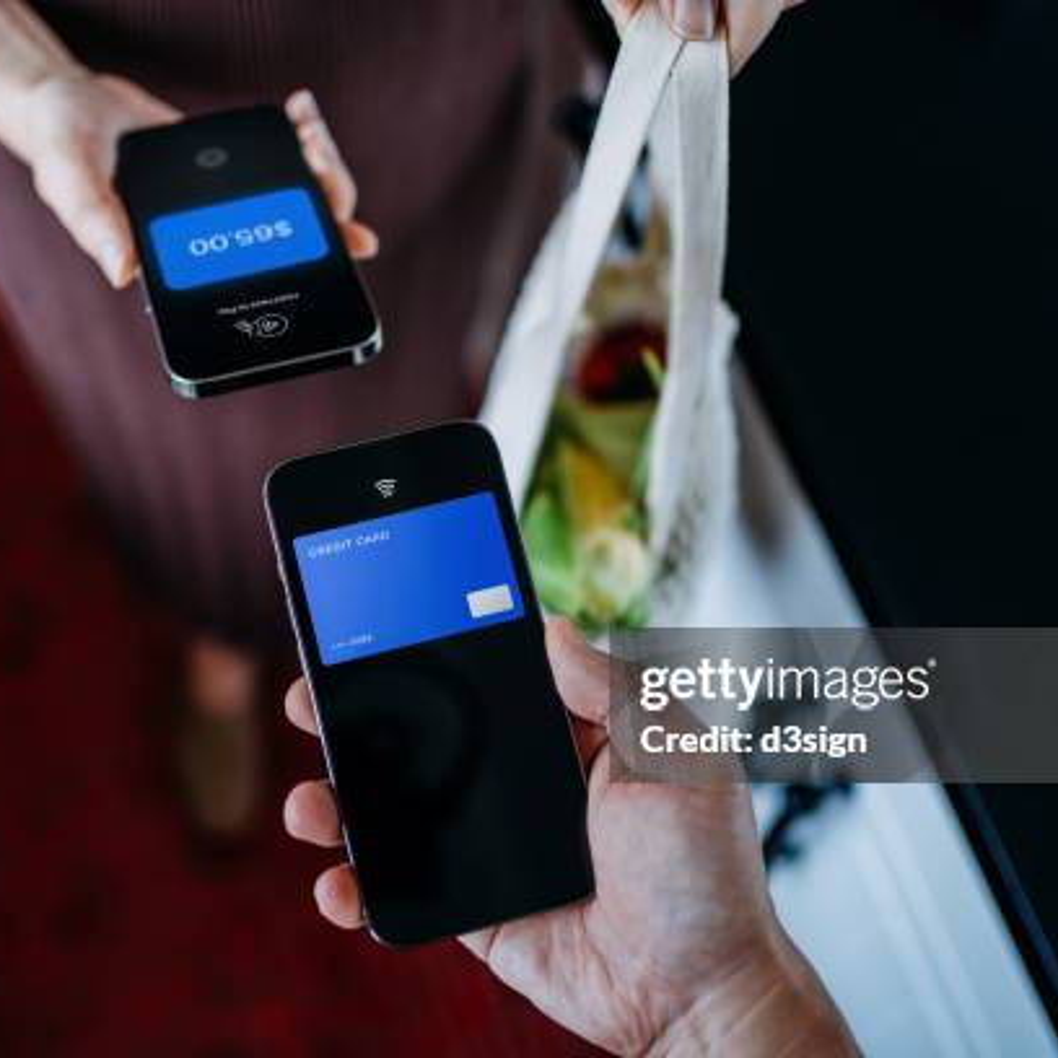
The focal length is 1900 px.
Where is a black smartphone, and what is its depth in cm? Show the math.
Location: (431, 683)
Edges: (374, 444), (488, 921)
Span in pixels = sqrt((488 - 374)**2 + (921 - 444)**2) = 490 px
True span ~ 13.8 cm
Depth = focal length * true span / span in pixels = 1900 * 13.8 / 490 = 53.5 cm
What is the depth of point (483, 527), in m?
0.539
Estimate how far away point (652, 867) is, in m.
0.528
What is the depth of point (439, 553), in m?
0.537
